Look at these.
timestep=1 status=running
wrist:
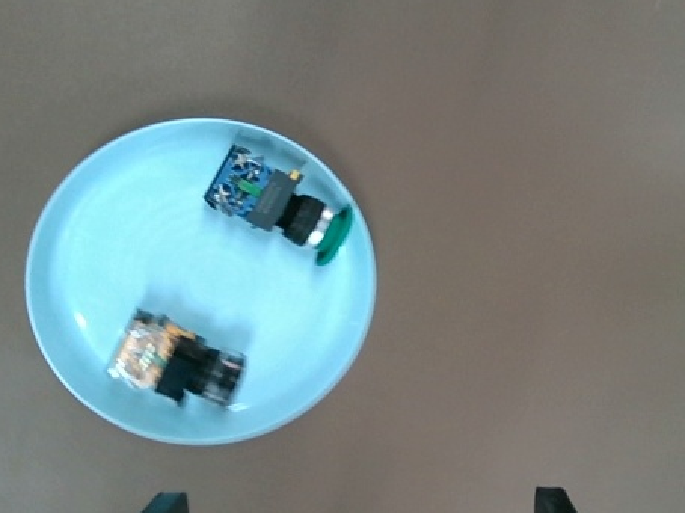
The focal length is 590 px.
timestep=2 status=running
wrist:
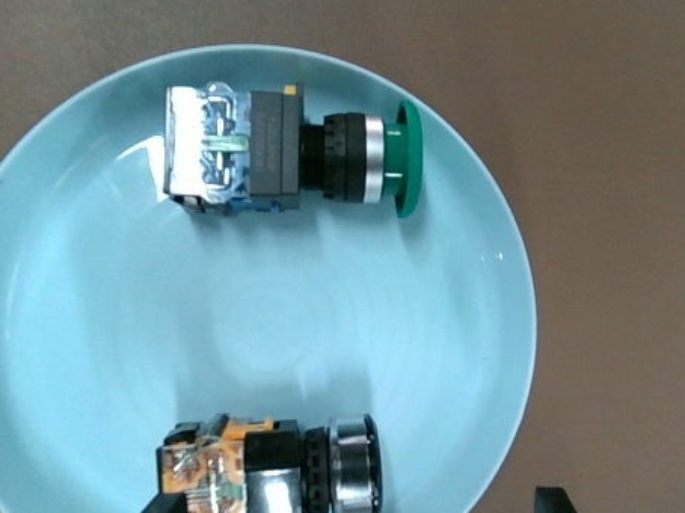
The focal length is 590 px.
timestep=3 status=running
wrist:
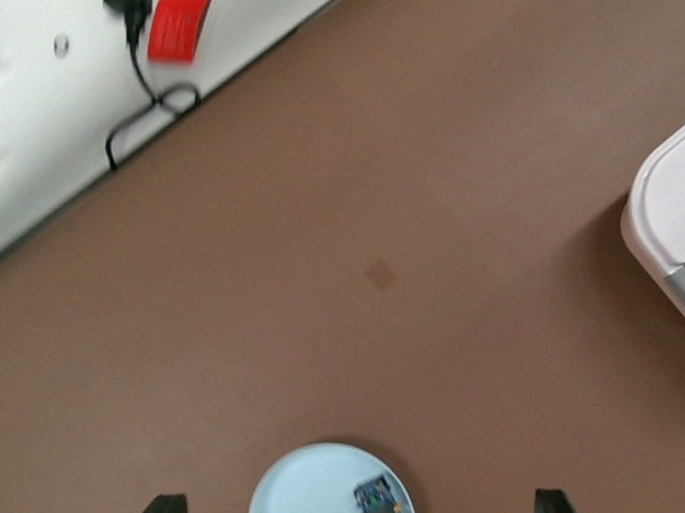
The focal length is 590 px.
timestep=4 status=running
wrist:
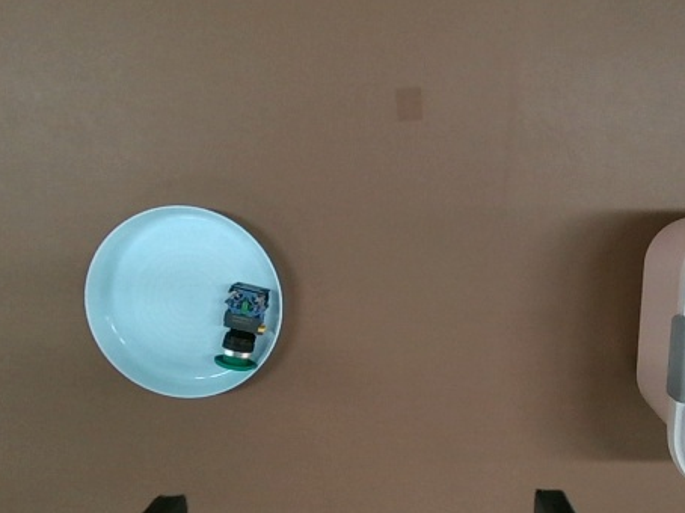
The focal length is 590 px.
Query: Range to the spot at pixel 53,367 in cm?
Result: 59.9
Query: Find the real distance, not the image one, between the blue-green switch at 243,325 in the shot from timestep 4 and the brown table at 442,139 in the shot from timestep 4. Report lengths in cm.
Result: 25.2
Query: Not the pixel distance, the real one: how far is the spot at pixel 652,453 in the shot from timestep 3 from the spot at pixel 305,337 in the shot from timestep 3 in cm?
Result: 39.3
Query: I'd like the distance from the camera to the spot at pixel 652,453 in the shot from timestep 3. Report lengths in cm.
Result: 57.6
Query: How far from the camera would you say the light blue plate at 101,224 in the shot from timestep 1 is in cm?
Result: 32.8
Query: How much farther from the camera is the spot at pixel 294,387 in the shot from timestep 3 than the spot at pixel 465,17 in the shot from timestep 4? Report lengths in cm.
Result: 12.9
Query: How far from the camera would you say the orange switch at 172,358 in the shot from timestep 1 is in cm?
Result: 32.4
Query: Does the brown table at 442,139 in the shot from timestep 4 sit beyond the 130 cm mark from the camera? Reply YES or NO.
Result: NO.
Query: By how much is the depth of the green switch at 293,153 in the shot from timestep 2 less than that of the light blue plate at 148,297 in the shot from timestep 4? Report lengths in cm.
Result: 39.7
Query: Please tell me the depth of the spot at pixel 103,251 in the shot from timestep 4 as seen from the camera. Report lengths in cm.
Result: 56.3
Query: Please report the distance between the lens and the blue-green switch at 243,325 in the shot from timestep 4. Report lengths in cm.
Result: 54.9
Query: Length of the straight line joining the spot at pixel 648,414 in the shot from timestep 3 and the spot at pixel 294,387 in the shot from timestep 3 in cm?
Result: 38.2
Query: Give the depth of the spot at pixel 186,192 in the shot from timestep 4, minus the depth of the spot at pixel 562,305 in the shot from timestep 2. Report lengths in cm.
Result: 34.5
